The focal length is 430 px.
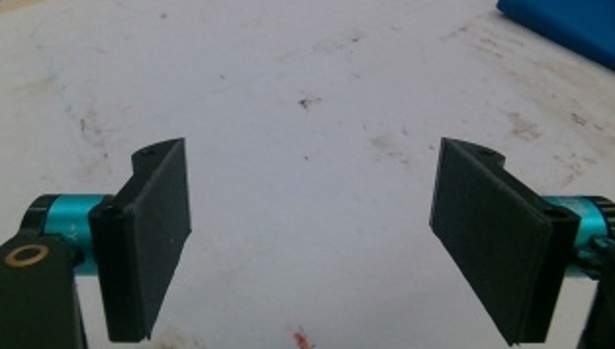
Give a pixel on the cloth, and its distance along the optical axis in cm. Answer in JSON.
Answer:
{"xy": [612, 18], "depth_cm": 29.6}

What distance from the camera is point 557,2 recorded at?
0.30m

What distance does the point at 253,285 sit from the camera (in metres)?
0.17

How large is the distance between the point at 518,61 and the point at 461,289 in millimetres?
169

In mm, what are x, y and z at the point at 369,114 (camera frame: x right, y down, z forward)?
(34, -33, 239)

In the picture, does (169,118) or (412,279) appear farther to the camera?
(169,118)

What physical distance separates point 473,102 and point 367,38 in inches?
3.46

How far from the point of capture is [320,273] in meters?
0.17

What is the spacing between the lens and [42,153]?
0.716 feet

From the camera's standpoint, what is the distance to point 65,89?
25.6 cm

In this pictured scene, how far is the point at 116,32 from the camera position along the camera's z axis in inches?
11.98

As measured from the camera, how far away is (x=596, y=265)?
78mm

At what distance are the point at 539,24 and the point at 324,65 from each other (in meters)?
0.15

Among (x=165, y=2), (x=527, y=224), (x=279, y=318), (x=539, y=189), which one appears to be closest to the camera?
(x=527, y=224)

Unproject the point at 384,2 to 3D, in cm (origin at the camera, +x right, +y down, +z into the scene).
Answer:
(5.8, -13.1, 32.6)

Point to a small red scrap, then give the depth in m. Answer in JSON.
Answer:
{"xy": [302, 348], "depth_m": 0.153}

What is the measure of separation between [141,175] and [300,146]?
0.461ft

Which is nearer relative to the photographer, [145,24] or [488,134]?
[488,134]

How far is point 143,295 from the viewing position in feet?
0.26
